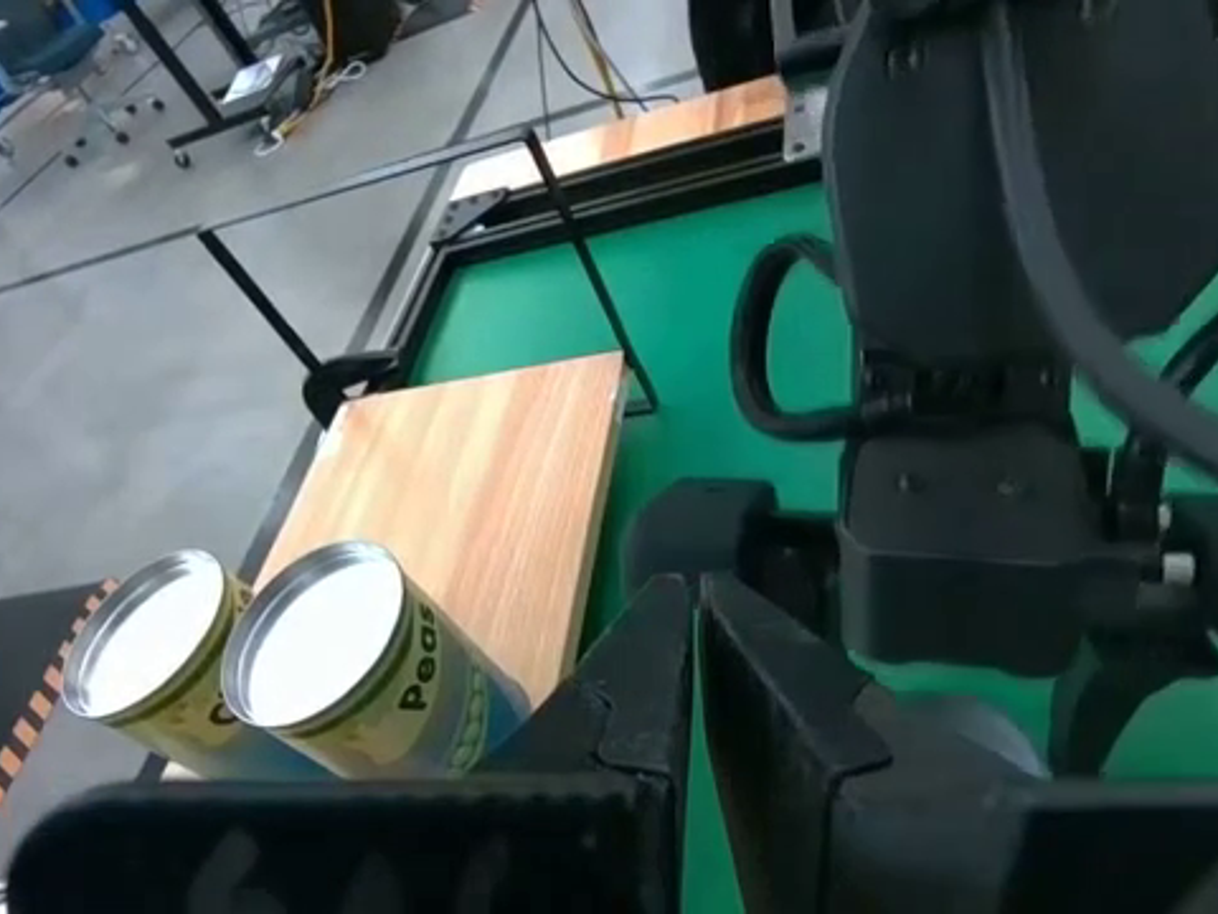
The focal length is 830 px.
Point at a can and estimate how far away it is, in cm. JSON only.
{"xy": [361, 676], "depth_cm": 24.7}
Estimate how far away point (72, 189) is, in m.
4.593
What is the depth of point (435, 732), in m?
0.272
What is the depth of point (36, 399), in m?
2.994
